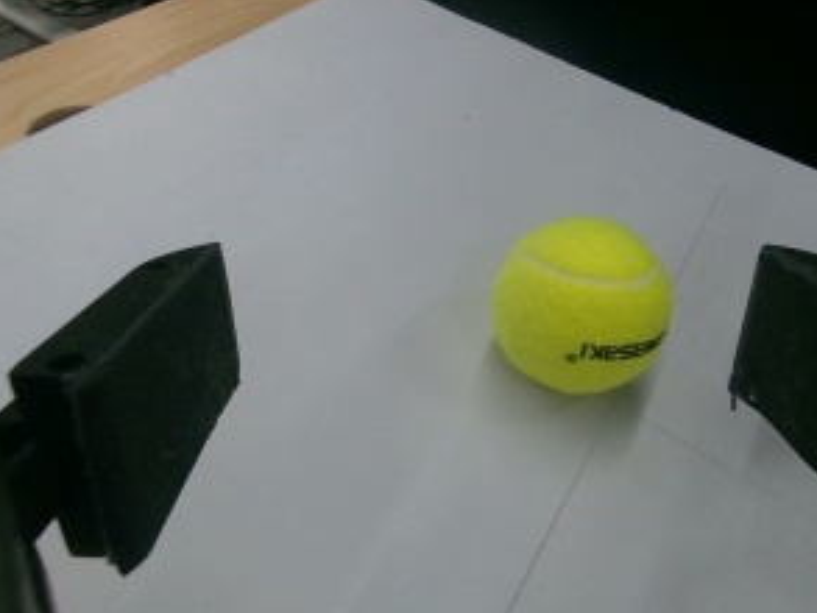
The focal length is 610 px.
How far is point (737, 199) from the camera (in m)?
0.350
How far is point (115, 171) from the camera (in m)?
0.288
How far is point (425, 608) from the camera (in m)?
0.187
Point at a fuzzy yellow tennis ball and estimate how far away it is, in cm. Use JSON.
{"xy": [581, 288], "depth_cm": 20.2}
